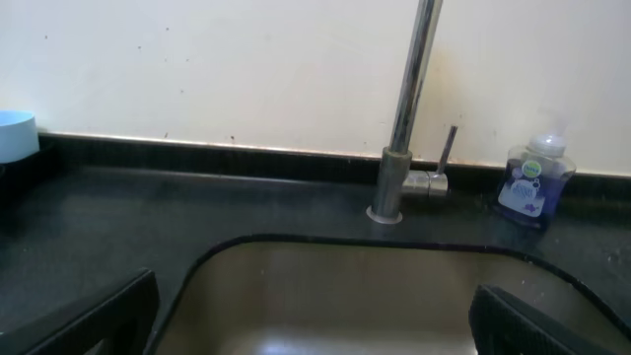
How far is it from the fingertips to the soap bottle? 442 mm.
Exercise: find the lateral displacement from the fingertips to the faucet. Right: 100 mm.
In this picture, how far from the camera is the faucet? 398 mm.
